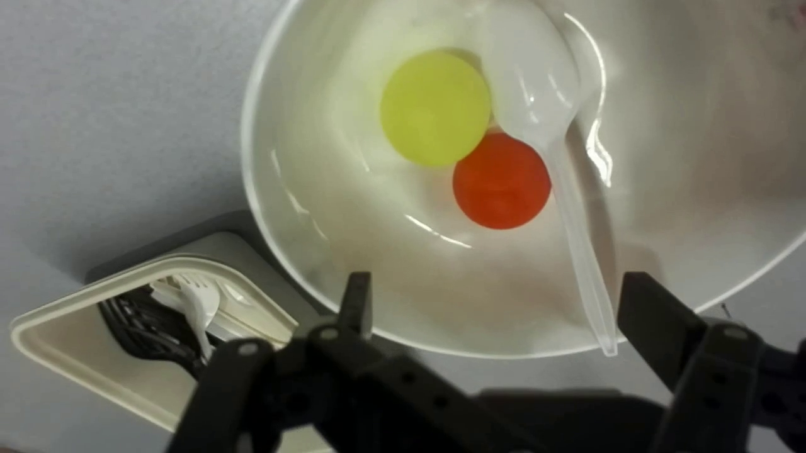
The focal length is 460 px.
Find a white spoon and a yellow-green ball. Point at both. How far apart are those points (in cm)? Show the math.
White spoon: at (527, 60), depth ≈ 16.8 cm
Yellow-green ball: at (435, 102), depth ≈ 17.4 cm
Difference in the image plane ≈ 3.6 cm
Depth difference = 17.4 − 16.8 = 0.6 cm
Distance = √(difference in the image plane² + depth difference²) = √(3.6² + 0.6²) = 3.6 cm
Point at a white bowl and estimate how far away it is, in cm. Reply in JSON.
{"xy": [496, 291], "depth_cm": 23.8}
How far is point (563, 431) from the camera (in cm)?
8.6
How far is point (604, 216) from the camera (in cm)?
21.3
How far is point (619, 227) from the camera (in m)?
0.210
